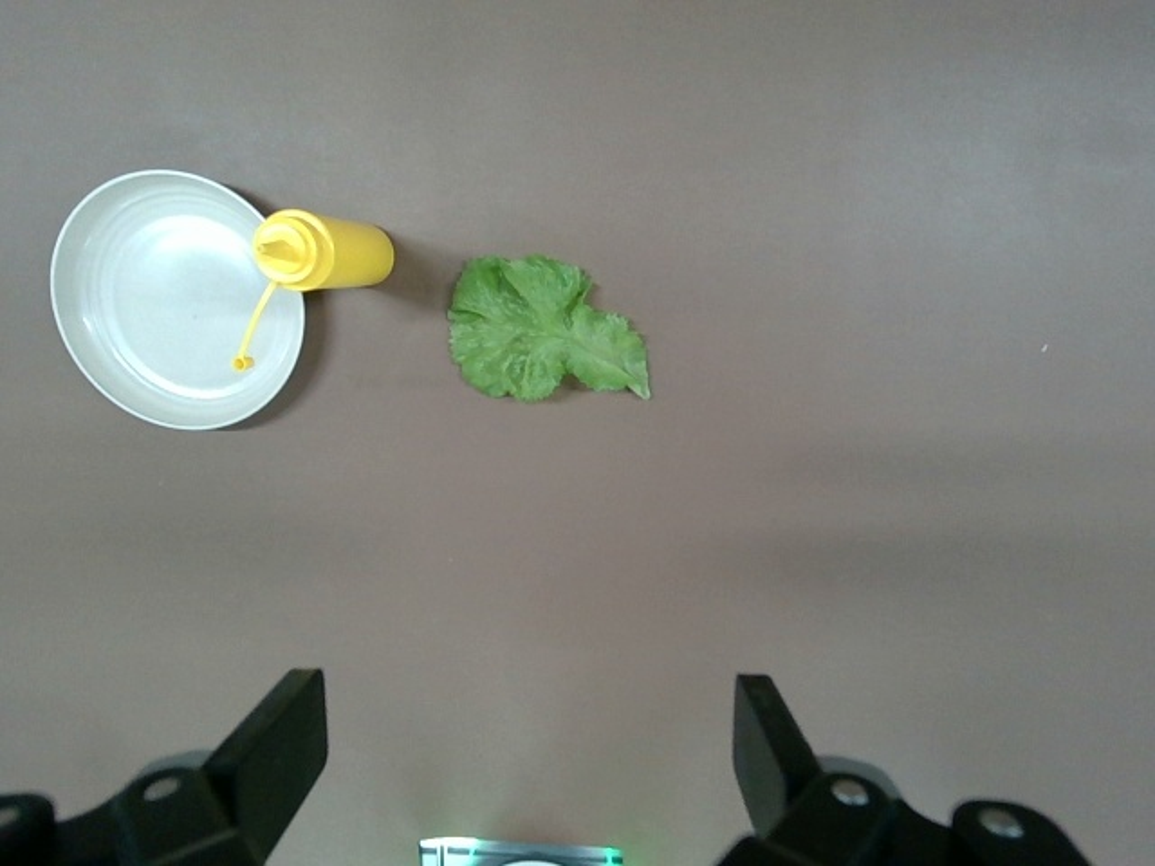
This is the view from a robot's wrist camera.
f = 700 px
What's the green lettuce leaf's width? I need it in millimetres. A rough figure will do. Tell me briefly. For the green lettuce leaf, the width is 102 millimetres.
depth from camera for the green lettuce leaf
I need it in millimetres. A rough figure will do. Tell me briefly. The depth of the green lettuce leaf is 547 millimetres.
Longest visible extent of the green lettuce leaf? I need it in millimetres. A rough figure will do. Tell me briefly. Measured end to end, the green lettuce leaf is approximately 144 millimetres.
